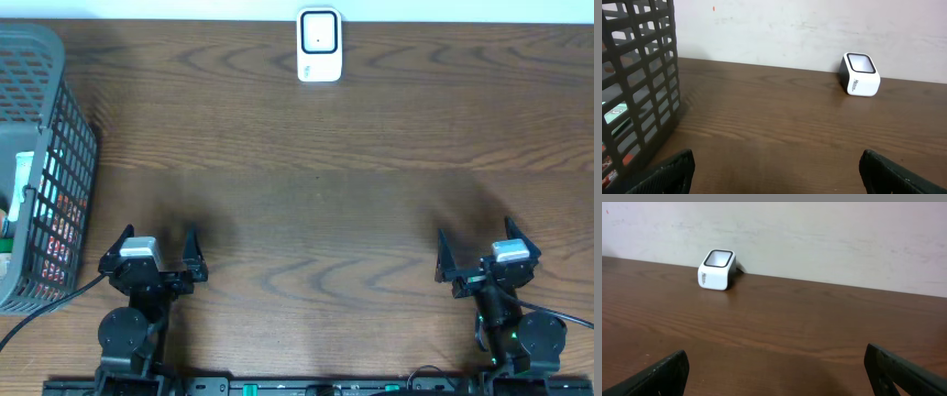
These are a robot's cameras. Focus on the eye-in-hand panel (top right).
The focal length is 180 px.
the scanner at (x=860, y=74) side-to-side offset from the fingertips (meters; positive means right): 0.225
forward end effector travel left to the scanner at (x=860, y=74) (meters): 0.371
